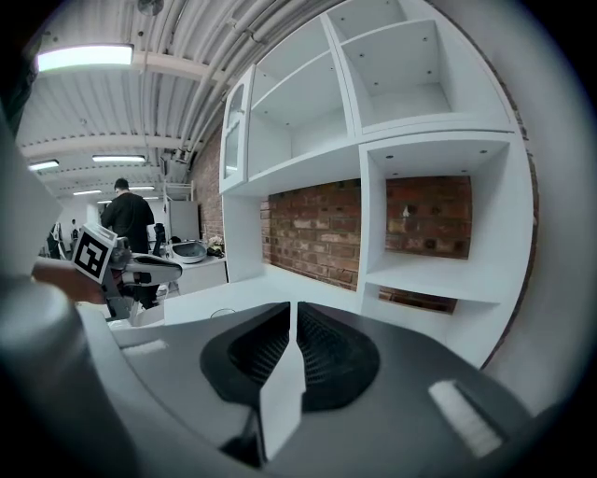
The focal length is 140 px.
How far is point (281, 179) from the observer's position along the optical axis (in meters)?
0.493

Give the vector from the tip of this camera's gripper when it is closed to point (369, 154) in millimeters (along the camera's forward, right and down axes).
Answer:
(121, 145, -205)

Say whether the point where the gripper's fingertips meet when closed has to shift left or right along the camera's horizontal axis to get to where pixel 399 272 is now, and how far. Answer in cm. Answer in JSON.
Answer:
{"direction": "right", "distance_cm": 21.3}

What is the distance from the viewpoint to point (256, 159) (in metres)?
0.512

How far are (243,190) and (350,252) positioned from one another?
57.6 cm

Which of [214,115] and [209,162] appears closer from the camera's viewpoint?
[214,115]

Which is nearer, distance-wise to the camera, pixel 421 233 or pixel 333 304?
pixel 421 233

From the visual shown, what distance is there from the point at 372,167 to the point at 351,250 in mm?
399

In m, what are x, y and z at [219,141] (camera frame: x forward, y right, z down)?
(1.519, -1.006, -1.225)

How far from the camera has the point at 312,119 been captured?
53.9 centimetres

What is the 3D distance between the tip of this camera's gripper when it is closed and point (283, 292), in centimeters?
60.6

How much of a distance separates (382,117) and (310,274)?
0.761 m

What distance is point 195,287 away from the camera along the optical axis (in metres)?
1.085

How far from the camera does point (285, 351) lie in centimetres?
32.4

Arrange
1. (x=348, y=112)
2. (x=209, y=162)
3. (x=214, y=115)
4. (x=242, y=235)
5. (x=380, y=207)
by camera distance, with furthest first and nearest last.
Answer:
(x=209, y=162)
(x=214, y=115)
(x=242, y=235)
(x=380, y=207)
(x=348, y=112)

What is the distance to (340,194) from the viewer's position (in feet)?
1.909

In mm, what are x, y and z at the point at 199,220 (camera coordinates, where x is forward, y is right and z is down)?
(2501, -1950, -285)

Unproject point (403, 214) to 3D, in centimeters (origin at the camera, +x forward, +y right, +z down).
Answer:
(42.7, 37.6, -7.3)

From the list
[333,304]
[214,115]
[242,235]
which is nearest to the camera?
[333,304]

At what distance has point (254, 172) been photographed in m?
0.512

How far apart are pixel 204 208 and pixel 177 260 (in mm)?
1314

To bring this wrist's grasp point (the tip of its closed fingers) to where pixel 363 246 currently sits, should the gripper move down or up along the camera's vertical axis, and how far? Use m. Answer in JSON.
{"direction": "up", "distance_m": 0.033}

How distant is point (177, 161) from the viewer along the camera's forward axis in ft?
7.819

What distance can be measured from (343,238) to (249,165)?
19.14 inches

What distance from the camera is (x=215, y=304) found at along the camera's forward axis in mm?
538

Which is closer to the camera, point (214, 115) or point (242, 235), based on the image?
point (242, 235)

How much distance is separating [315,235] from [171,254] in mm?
1516
